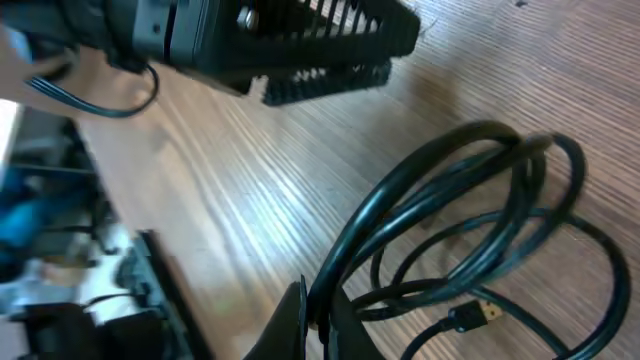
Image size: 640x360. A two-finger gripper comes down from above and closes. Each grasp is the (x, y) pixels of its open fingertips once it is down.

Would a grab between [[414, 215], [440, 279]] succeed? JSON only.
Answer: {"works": true}

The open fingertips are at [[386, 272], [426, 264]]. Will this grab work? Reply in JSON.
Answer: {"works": false, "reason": "slips"}

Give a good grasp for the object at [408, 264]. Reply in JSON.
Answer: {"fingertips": [[428, 220], [453, 257]]}

